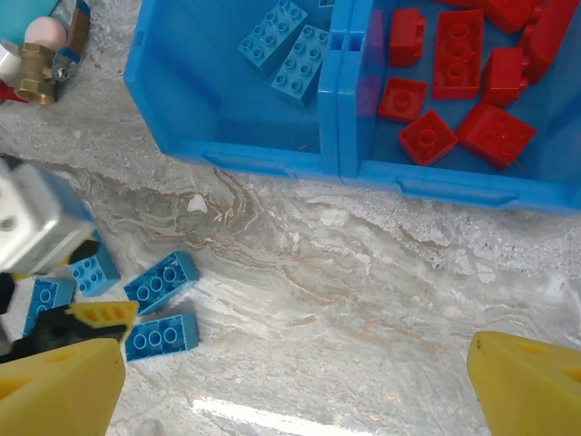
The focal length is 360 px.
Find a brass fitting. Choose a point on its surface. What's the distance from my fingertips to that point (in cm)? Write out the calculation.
Where the fingertips would meet: pixel (295, 352), depth ≈ 9.3 cm
Brass fitting: pixel (34, 86), depth ≈ 38.5 cm
Ahead = object depth − fingertip depth = 38.5 − 9.3 = 29.2 cm
Right of the fingertips ≈ -28.3 cm
Down from the fingertips ≈ -18.0 cm
Distance = √(ahead² + right² + down²) = √(29.2² + (-28.3)² + (-18.0)²) = 44.5 cm
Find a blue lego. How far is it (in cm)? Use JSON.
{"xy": [152, 290], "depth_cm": 32.3}
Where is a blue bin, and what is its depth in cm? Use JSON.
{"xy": [536, 172], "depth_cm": 26.4}
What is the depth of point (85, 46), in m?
0.41
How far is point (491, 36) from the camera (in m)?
0.28
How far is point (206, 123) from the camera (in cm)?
32.9
